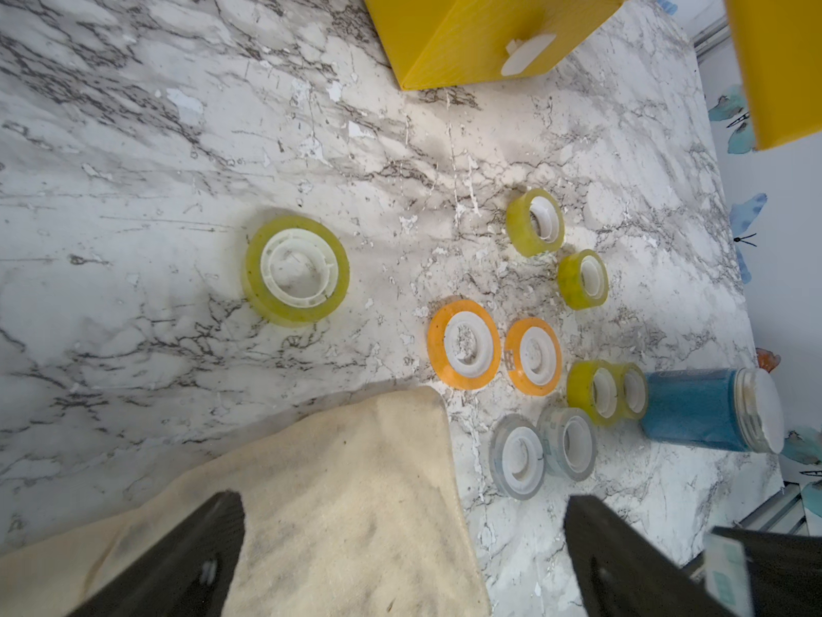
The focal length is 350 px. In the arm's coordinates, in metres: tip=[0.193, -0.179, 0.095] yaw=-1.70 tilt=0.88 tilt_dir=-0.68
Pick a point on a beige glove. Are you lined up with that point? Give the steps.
Beige glove: pixel (331, 482)
Going straight down, the gripper lands at: (314, 470)
Offset right in the picture ≈ 0.010 m
Offset up in the picture ≈ -0.006 m
Picture right, in the arm's axes = (cos(yaw), sin(yaw)) = (cos(-1.70), sin(-1.70)) = (-0.129, -0.992)
Picture up, in the arm's axes = (-sin(yaw), cos(yaw)) = (0.992, -0.129)
Move = offset right × picture right + offset up × picture up = 0.010 × (-0.129, -0.992) + (-0.006) × (0.992, -0.129) = (-0.007, -0.009) m
Goal = tip + move = (0.193, -0.179) + (-0.007, -0.009) = (0.186, -0.188) m
Distance to move = √((-0.007)² + (-0.009)²) = 0.011 m
Lined up (within 0.02 m)? 0.011 < 0.02, so yes
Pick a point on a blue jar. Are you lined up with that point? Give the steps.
Blue jar: pixel (707, 408)
Going straight down, the gripper lands at: (314, 470)
Offset right in the picture ≈ 0.306 m
Offset up in the picture ≈ 0.025 m
Picture right, in the arm's axes = (cos(yaw), sin(yaw)) = (cos(-1.70), sin(-1.70)) = (-0.129, -0.992)
Picture up, in the arm's axes = (-sin(yaw), cos(yaw)) = (0.992, -0.129)
Move = offset right × picture right + offset up × picture up = 0.306 × (-0.129, -0.992) + 0.025 × (0.992, -0.129) = (-0.015, -0.307) m
Goal = tip + move = (0.193, -0.179) + (-0.015, -0.307) = (0.178, -0.486) m
Distance to move = √((-0.015)² + (-0.307)²) = 0.307 m
Lined up (within 0.02 m)? 0.307 ≥ 0.02, so no
